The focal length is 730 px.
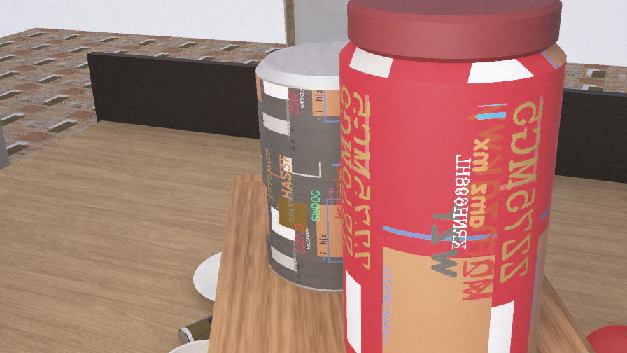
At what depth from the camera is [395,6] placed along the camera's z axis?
0.790 ft

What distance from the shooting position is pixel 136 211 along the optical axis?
110.5 cm

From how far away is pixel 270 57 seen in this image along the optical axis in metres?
0.35

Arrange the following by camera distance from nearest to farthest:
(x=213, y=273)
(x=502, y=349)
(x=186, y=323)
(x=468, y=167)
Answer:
(x=468, y=167) < (x=502, y=349) < (x=186, y=323) < (x=213, y=273)

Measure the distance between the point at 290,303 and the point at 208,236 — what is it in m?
0.69

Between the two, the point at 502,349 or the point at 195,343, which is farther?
the point at 195,343

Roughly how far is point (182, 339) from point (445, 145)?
1.980 ft

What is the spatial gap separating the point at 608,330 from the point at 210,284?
0.45 meters

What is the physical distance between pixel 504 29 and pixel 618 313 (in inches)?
27.19

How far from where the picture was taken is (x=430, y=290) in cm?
25.8

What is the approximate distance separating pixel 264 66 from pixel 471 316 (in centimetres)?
14.9

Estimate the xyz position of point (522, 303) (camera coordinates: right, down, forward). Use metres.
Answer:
(0.077, 0.047, 0.268)

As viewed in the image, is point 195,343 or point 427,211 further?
point 195,343

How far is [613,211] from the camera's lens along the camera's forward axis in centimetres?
105.4

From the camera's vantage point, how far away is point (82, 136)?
1.43 metres

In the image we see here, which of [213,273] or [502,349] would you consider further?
[213,273]

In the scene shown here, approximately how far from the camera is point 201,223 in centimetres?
106.3

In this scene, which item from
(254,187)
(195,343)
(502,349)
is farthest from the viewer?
(195,343)

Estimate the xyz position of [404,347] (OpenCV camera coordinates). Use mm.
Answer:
(34, 63, 271)

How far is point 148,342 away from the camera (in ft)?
2.63

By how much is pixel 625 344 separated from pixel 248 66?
865 millimetres

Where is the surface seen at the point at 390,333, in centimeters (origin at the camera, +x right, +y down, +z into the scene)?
(2.9, 5.9, 27.3)

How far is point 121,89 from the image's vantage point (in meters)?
1.46
